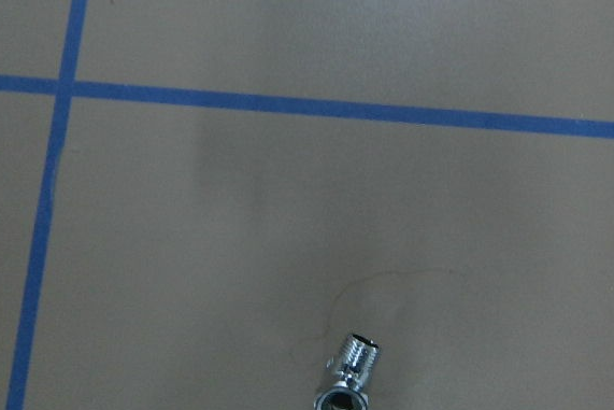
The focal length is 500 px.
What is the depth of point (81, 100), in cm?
30.3
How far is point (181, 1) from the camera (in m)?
0.308
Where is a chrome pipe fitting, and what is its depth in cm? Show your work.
Pixel: (350, 369)
Opposite edges: (327, 371), (369, 380)
Apparent span = √((369 - 327)² + (380 - 371)²) = 43 px
True span ≈ 2.2 cm
Distance from the camera = focal length · true span / apparent span = 500 · 2.2 / 43 = 25.6 cm
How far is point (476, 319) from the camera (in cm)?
28.5
